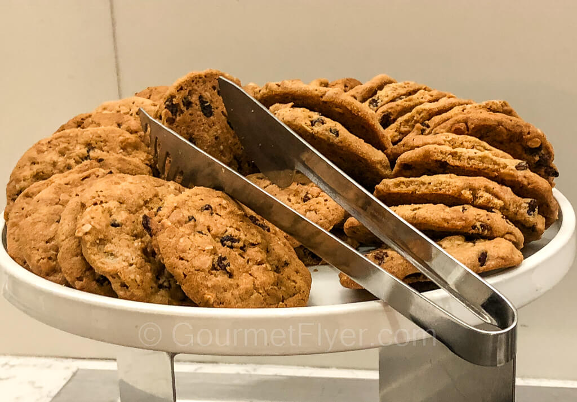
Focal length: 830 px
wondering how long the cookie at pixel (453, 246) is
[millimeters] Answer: 81 mm.
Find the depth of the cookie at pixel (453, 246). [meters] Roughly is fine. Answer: 0.38 m.
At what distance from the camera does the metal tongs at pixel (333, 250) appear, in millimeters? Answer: 339 mm.
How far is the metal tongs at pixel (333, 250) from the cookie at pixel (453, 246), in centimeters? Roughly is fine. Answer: 7 cm.
